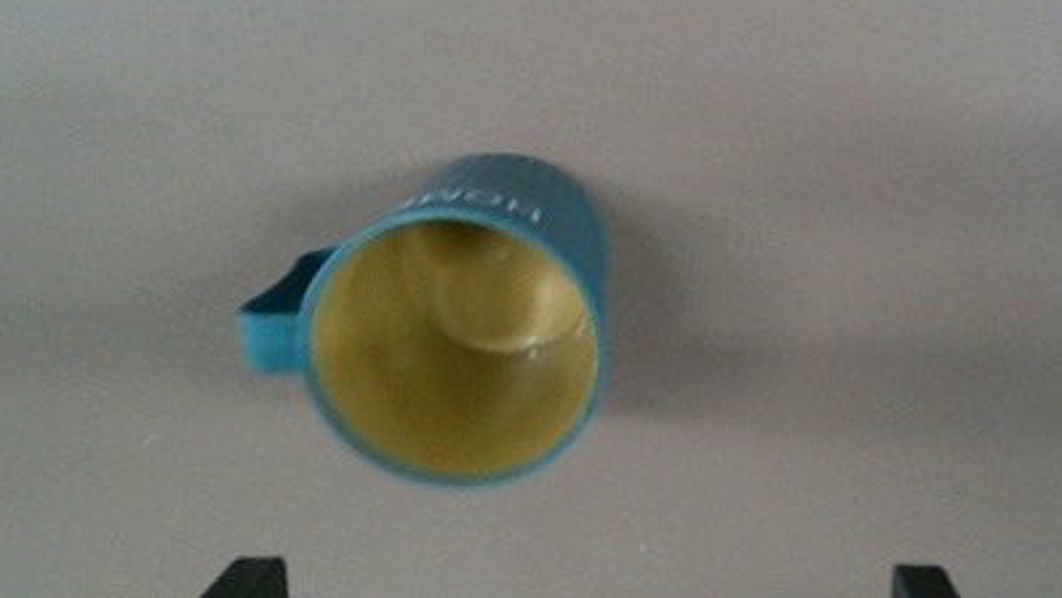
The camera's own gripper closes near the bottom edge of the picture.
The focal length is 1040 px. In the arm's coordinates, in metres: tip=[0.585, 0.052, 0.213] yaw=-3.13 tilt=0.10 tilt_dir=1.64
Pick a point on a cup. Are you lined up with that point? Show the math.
Cup: at (444, 340)
Going straight down, the gripper lands at: (628, 250)
Gap right in the image ≈ -0.066 m
Gap up in the image ≈ -0.030 m
Image right, in the arm's axes = (cos(yaw), sin(yaw)) = (cos(-3.13), sin(-3.13)) = (-1.000, -0.012)
Image up, in the arm's axes = (-sin(yaw), cos(yaw)) = (0.012, -1.000)
Move = gap right × image right + gap up × image up = -0.066 × (-1.000, -0.012) + (-0.030) × (0.012, -1.000) = (0.066, 0.031) m
Target = tip + move = (0.585, 0.052) + (0.066, 0.031) = (0.651, 0.083) m
Length of the move = √(0.066² + 0.031²) = 0.073 m
Lined up (within 0.02 m)? 0.073 ≥ 0.02, so no
